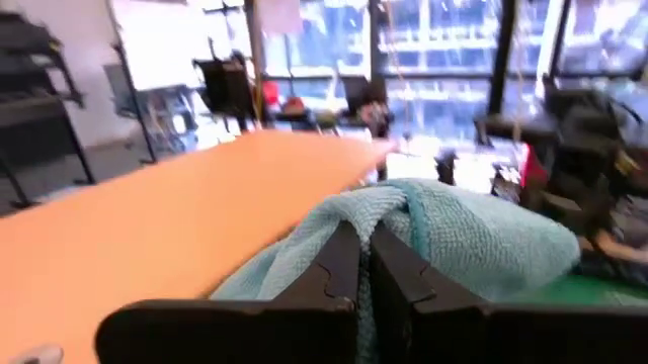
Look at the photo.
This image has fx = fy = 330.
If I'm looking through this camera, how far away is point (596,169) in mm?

384

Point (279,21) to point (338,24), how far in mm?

617

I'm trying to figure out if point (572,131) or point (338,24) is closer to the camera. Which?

point (572,131)

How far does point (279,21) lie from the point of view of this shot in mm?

3423

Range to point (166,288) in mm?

568

